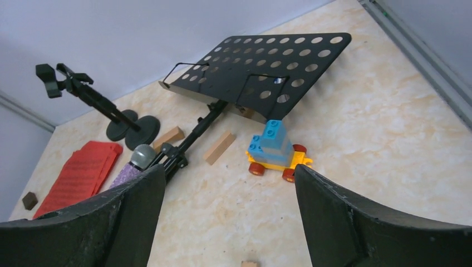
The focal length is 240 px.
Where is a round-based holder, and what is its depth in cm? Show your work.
Pixel: (138, 137)
Endpoints: (129, 148), (155, 117)
Size in pixels = √((155 − 129)² + (148 − 117)²) = 40 px
Physical size ≈ 10.5 cm
Distance = focal length × physical size / size in pixels = 240 × 10.5 / 40 = 63.0 cm
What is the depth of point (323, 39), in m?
0.48
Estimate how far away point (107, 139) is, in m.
0.72
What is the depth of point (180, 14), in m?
0.67
